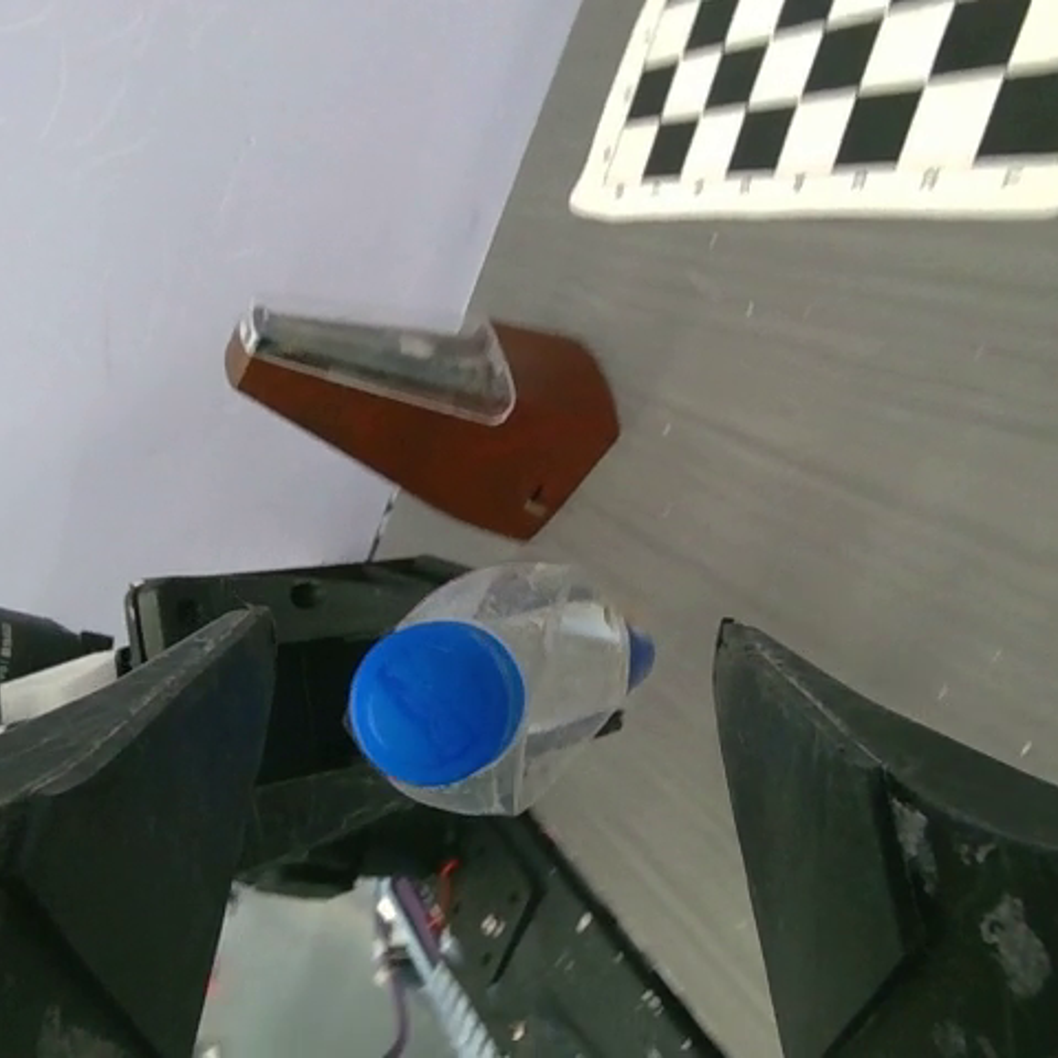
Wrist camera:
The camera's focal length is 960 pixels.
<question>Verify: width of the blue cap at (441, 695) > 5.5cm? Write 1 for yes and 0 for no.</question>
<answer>0</answer>
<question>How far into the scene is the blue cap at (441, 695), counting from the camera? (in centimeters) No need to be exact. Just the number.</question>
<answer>17</answer>
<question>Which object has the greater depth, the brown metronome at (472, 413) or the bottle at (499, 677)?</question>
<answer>brown metronome</answer>
